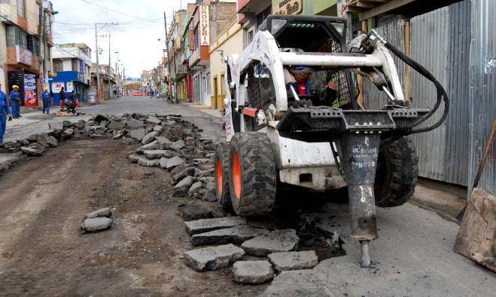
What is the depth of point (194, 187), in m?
6.719
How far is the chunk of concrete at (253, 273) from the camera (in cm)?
359.2
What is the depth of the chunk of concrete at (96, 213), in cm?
548.0
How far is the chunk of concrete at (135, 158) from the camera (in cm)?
953.1
